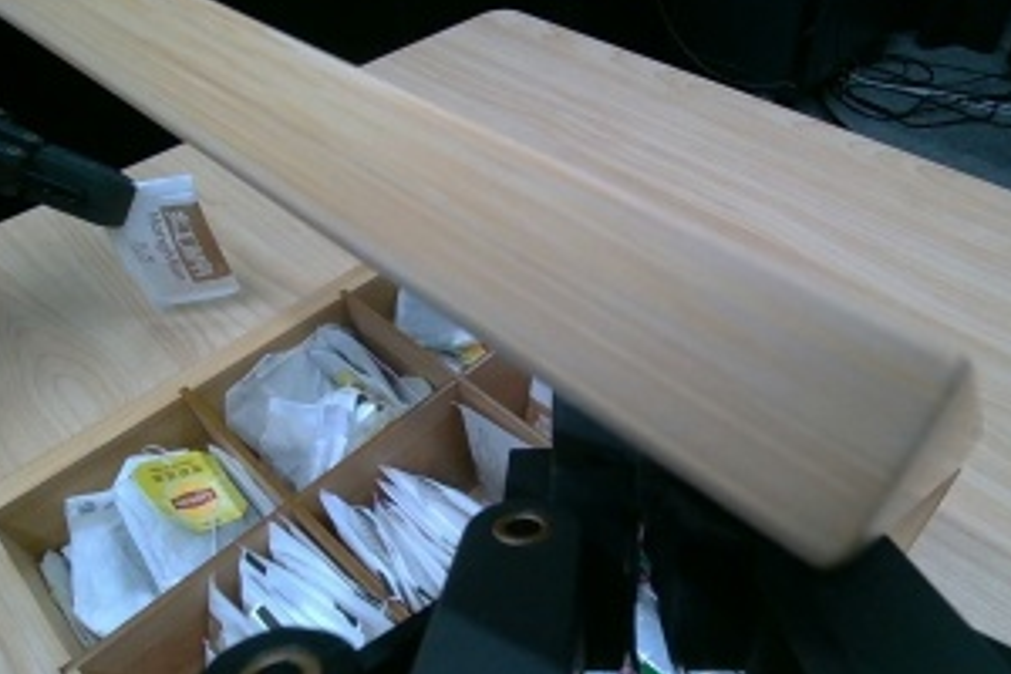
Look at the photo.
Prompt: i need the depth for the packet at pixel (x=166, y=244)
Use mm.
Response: 365 mm

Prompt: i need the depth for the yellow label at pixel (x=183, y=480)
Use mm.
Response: 246 mm

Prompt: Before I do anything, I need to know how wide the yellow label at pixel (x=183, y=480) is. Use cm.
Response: 2.2 cm

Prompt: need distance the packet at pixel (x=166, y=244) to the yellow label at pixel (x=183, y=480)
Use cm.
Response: 17.0 cm

